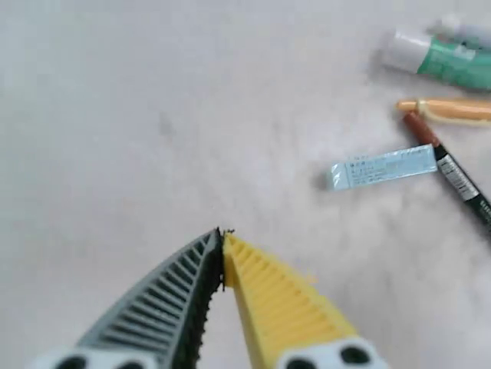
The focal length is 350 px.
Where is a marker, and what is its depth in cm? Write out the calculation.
Location: (443, 111)
Endpoints: (442, 122), (444, 99)
Span in pixels = sqrt((444 - 442)**2 + (122 - 99)**2) = 23 px
Physical span ~ 1.4 cm
Depth = focal length * physical span / span in pixels = 350 * 1.4 / 23 = 21.3 cm
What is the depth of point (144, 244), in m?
0.21
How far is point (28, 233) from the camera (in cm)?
21.2
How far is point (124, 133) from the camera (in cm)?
21.7
